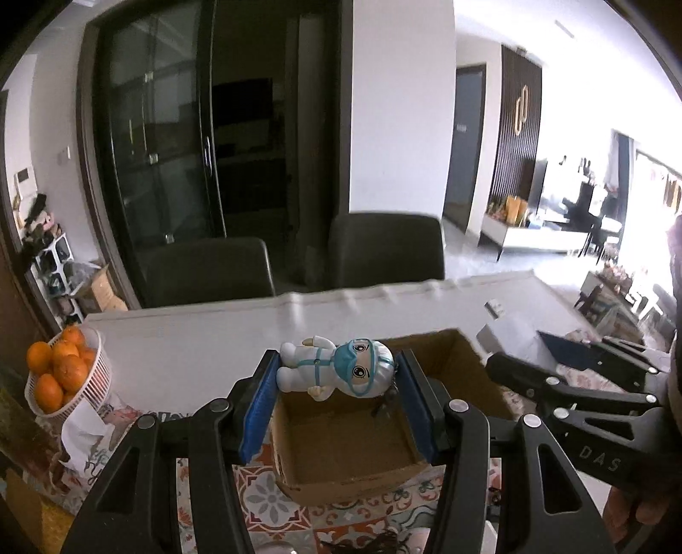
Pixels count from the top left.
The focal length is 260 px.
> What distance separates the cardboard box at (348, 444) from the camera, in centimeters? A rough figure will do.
The camera is 32 cm from the cardboard box at (348, 444).
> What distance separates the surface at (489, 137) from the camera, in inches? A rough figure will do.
I'd estimate 81 in.
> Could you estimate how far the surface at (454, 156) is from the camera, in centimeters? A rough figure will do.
Somewhere near 309 cm.
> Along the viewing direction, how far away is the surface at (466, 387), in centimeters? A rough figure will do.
That's 29 cm.
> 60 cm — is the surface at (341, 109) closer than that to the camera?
no
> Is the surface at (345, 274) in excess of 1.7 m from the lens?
no
